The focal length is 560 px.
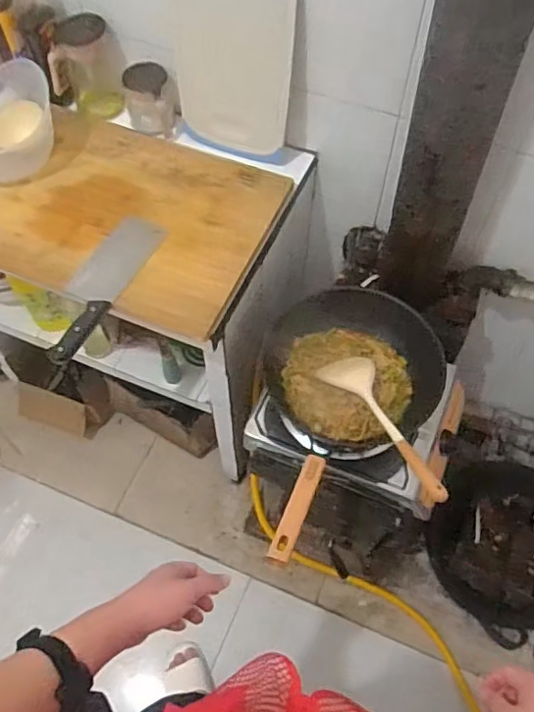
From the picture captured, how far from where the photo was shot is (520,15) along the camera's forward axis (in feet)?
2.25

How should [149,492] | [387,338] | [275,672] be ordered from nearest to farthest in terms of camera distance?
[275,672], [387,338], [149,492]

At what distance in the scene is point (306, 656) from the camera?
1369 mm

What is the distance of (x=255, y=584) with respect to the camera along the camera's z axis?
4.740 ft

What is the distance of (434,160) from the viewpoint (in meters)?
0.85

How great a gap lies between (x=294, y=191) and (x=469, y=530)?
97.7cm

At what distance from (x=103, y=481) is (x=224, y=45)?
1.15 meters

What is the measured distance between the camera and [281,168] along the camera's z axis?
108.9 centimetres

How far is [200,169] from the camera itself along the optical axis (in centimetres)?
107.2

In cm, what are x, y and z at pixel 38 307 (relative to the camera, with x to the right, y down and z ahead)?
(-49.1, -9.9, 124.0)

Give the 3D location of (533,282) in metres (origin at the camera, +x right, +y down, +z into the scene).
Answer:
(0.508, -0.137, 1.076)

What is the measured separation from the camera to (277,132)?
1035 millimetres

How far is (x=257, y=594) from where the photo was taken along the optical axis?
143.1 cm

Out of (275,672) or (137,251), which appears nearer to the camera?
(275,672)

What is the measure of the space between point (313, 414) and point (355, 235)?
1.509 feet

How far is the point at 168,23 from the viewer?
3.406ft

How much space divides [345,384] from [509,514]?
77.0cm

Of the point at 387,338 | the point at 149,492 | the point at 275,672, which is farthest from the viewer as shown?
the point at 149,492

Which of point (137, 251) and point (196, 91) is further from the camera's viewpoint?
point (196, 91)

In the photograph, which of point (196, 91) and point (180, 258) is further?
point (196, 91)

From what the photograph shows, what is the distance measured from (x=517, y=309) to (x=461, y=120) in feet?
1.69

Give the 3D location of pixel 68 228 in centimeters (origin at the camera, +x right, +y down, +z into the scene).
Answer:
(-33.3, -21.0, 97.8)

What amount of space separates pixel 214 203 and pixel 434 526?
3.263 ft
